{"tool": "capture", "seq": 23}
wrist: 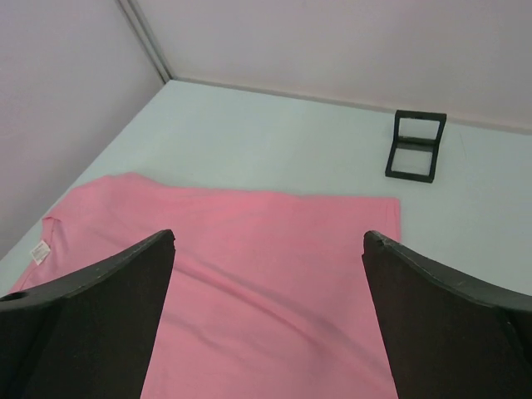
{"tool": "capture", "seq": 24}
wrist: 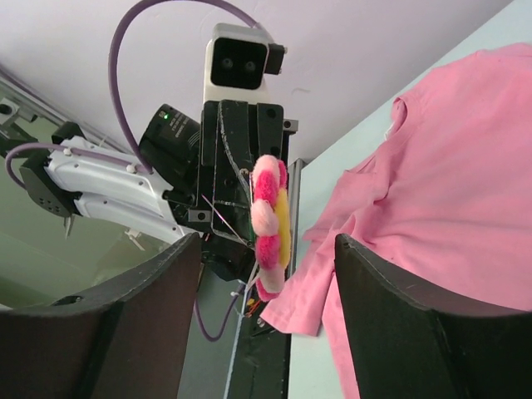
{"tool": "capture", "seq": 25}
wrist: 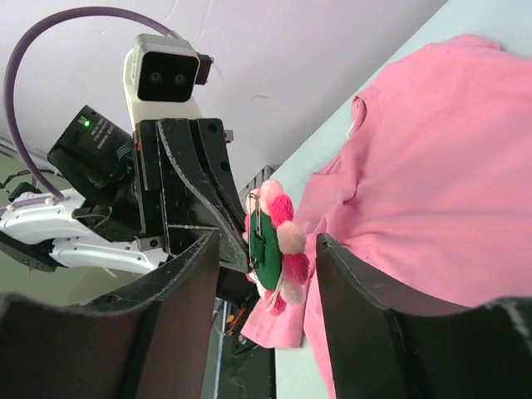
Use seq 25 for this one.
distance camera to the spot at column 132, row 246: 47.8 cm.
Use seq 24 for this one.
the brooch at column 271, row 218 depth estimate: 13.3 cm.
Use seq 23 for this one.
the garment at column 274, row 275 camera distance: 45.4 cm.
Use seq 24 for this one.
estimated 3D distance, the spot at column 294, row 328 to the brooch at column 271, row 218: 34.2 cm.
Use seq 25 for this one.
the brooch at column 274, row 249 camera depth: 15.1 cm.
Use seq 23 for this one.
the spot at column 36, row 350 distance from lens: 6.3 cm.
